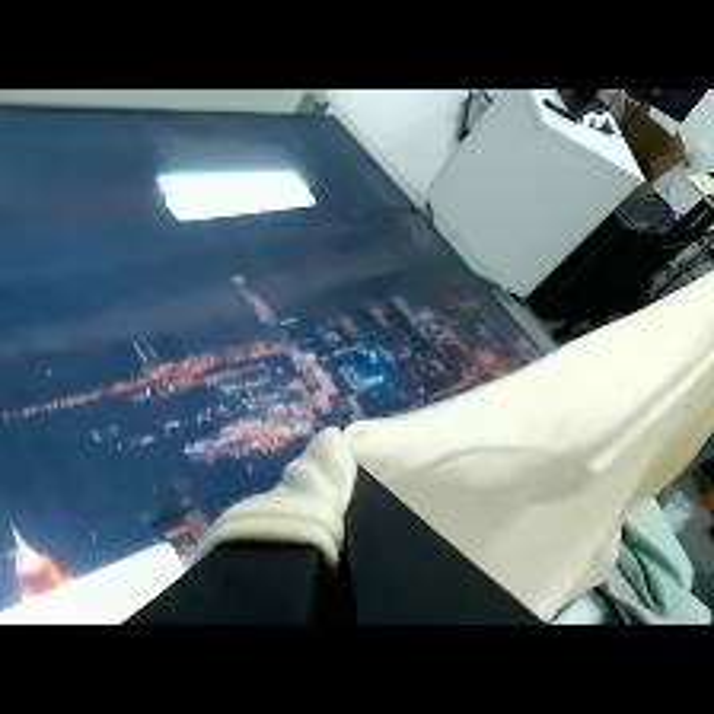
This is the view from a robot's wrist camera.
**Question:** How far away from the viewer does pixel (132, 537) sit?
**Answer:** It's 66.5 cm away.

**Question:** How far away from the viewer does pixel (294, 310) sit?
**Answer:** It's 96.9 cm away.

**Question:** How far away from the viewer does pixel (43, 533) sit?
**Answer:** It's 62.1 cm away.

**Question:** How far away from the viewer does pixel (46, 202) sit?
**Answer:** It's 86.3 cm away.

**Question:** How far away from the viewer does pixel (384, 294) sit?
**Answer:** It's 109.5 cm away.

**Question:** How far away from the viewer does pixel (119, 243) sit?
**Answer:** It's 88.0 cm away.

